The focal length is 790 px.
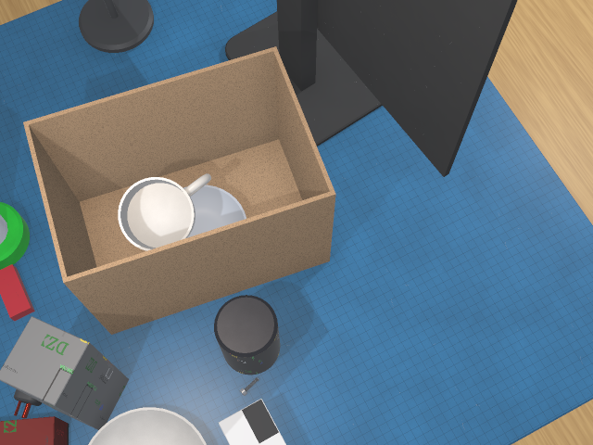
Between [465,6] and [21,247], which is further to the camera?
[21,247]

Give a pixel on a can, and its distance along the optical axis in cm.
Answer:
(247, 334), 90.6 cm

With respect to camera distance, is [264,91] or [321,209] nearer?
[321,209]

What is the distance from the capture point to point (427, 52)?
2.650 ft

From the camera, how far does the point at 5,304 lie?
40.06 inches

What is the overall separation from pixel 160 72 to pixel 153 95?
0.864 ft

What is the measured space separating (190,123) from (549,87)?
1155 mm

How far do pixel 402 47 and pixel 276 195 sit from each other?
31.5 centimetres

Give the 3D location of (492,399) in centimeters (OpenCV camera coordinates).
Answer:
(24.4, 22.0, 98.4)

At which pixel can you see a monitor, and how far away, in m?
[391, 57], 0.886 m

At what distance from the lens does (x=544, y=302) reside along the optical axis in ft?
3.381

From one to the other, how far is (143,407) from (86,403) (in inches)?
4.67

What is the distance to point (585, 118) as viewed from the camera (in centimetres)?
184.0

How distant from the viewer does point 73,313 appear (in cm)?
103.0

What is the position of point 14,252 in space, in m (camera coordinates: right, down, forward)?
(-0.369, 0.039, 1.033)

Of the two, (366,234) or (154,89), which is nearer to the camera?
(154,89)

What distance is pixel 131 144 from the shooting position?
39.24 inches

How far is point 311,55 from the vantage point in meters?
1.073

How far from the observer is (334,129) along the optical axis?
111.8cm
